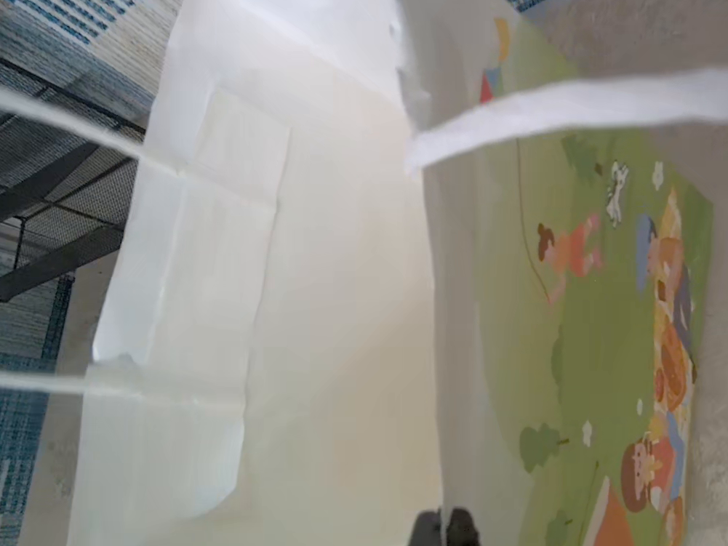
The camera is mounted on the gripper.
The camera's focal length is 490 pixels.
As seen in the photo, which lies farther from the camera: point (613, 4) or point (708, 368)?
Answer: point (613, 4)
What is the distance between the camera and point (89, 472)? (in inches) Round it.
Answer: 8 in
Find the depth of point (166, 152). (in inches) Round it.
Answer: 8 in
From where this photo was taken, how far away is point (249, 75)? (in inches) Round it.
Answer: 7 in
Given point (621, 14) and point (269, 219), return the one closer to the camera.
Answer: point (269, 219)
